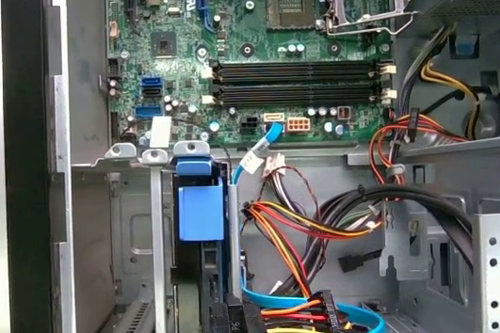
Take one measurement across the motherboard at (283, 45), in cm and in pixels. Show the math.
Actual size ≈ 24.5 cm
Edge pixels: (108, 45), (391, 45)
Size in pixels = 391 − 108 = 283 px
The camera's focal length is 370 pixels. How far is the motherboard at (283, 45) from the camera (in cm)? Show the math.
Distance = focal length × actual size / size in pixels = 370 × 24.5 / 283 = 32.0 cm
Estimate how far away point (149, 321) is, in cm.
27.3
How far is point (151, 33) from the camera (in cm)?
32.0
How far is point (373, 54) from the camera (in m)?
0.322
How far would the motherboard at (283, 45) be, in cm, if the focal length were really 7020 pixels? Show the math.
Distance = focal length × actual size / size in pixels = 7020 × 24.5 / 283 = 607.7 cm
